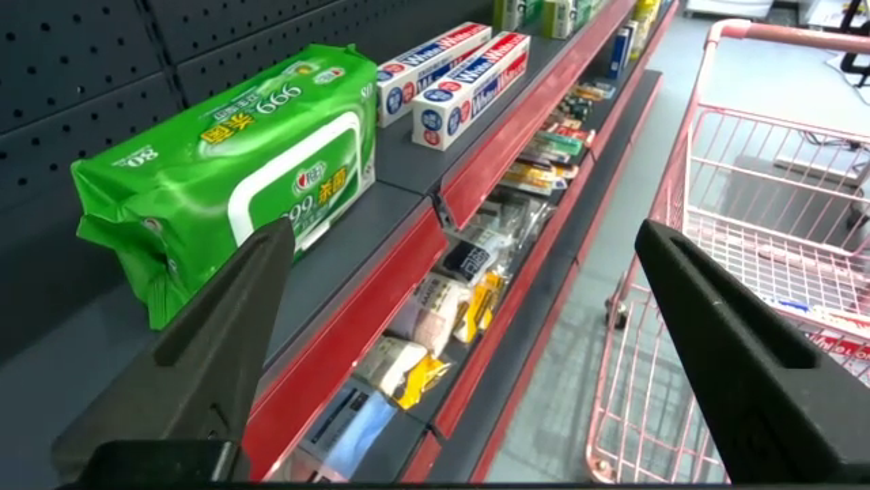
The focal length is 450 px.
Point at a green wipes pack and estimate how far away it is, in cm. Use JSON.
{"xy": [233, 162], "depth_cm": 23.5}
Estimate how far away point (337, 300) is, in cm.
29.6
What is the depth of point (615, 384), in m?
1.238
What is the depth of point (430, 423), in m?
0.668
